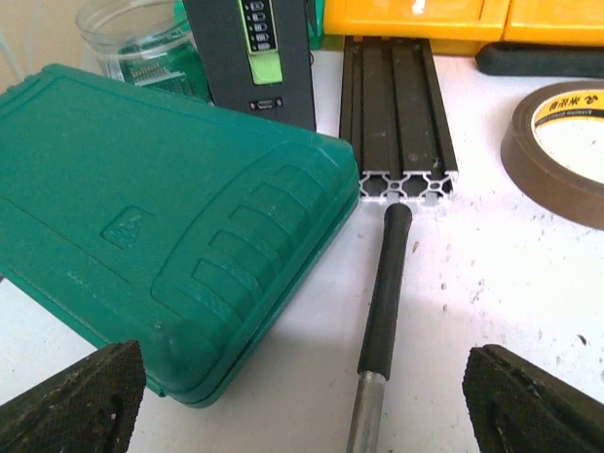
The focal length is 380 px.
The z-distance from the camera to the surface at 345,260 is 18.0 cm.
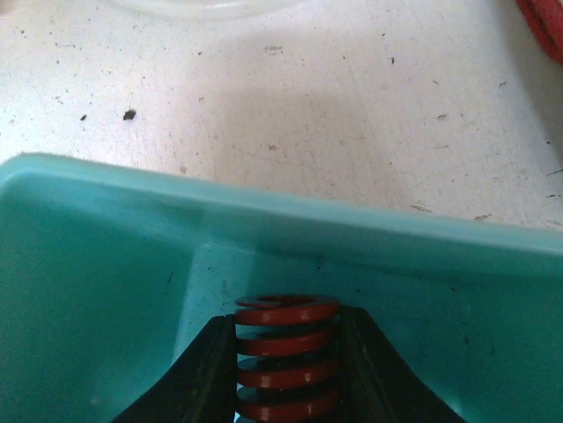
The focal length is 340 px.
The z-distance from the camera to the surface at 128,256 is 8.3 cm.
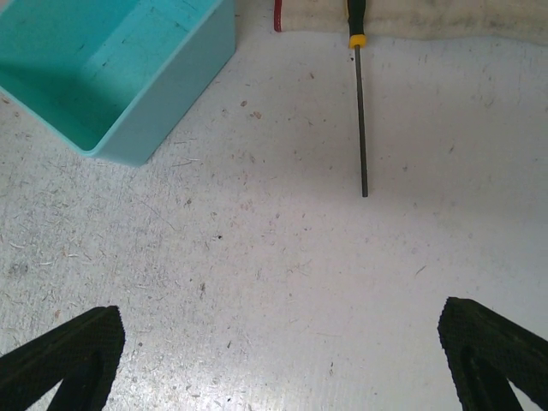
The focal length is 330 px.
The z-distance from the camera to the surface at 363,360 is 24.3 cm.
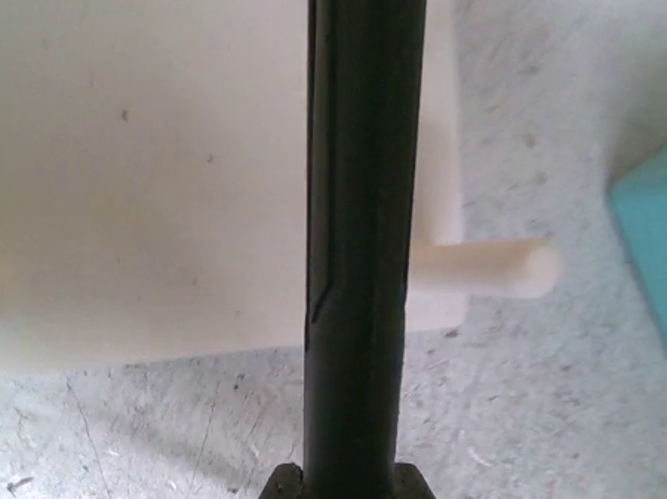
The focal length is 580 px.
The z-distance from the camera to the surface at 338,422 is 7.4 cm.
